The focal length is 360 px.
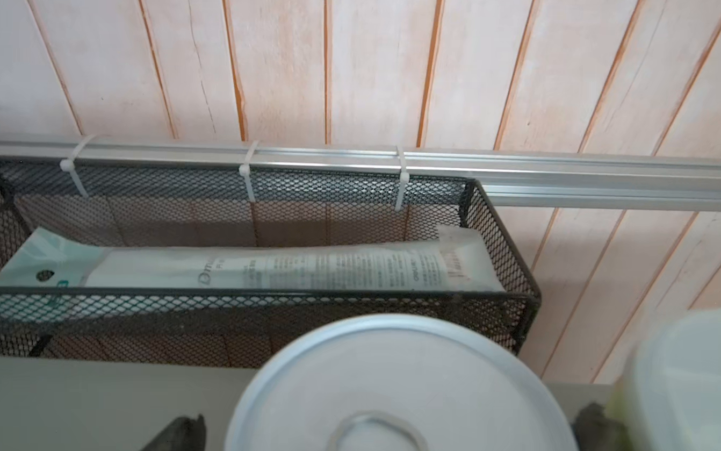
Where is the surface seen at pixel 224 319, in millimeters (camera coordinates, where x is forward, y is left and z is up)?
(185, 69, -45)

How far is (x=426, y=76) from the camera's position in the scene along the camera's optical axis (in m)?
0.266

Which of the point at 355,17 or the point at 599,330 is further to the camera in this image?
the point at 599,330

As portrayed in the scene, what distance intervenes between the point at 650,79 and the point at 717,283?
274 millimetres

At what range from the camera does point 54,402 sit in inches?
6.00

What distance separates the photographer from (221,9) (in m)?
0.236

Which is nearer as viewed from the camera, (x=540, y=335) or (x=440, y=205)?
(x=440, y=205)

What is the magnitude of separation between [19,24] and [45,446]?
0.791 feet

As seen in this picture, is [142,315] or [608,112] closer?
[142,315]

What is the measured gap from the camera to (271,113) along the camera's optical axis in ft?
0.904

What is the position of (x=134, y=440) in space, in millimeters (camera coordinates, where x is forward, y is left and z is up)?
(143, 89, -79)

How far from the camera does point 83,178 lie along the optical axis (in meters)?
0.245

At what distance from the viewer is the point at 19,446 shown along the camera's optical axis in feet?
0.456

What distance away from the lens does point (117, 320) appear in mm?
177

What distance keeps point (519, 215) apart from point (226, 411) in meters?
0.290

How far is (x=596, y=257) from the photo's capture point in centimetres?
37.3

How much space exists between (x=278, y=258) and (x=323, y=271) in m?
0.026

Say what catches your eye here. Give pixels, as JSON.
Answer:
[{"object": "pull-tab can", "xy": [402, 429]}, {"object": "black mesh basket", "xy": [193, 306]}]
